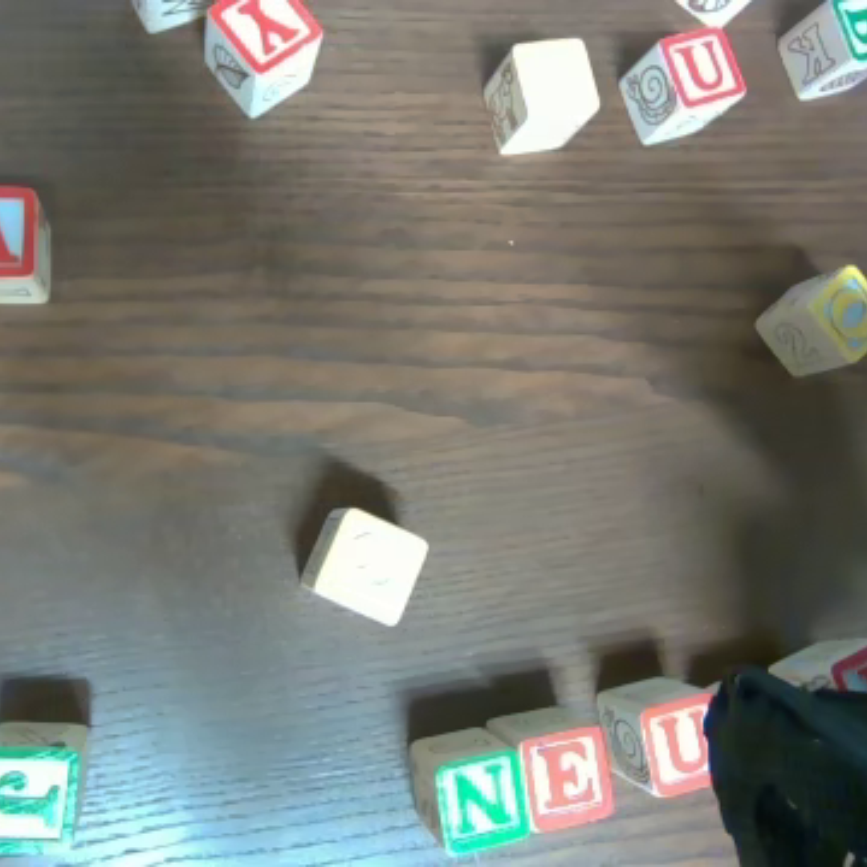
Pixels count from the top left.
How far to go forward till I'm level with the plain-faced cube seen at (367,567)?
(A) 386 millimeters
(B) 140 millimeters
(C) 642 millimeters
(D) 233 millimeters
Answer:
B
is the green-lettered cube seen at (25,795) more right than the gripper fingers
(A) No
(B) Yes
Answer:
A
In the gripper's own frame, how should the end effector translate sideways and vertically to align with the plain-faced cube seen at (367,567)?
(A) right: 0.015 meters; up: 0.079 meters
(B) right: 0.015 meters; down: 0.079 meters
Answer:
B
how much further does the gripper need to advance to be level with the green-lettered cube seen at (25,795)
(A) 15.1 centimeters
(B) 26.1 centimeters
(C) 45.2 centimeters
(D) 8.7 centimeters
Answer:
D
